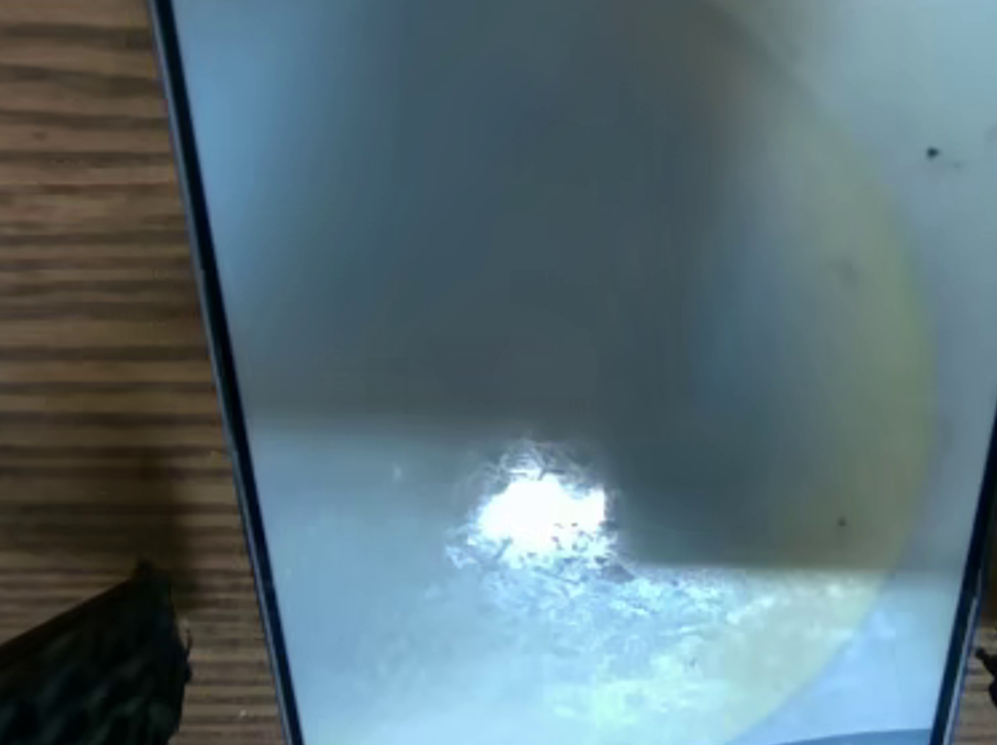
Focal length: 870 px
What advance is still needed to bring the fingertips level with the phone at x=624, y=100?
0.9 cm

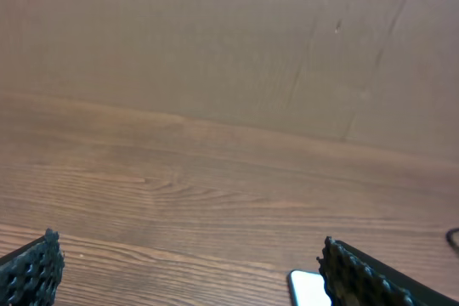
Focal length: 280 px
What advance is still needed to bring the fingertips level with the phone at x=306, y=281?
12.3 cm

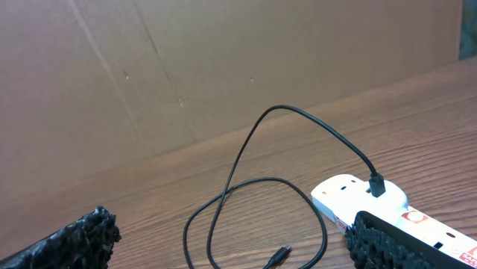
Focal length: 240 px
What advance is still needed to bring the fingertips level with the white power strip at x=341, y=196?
15.8 cm

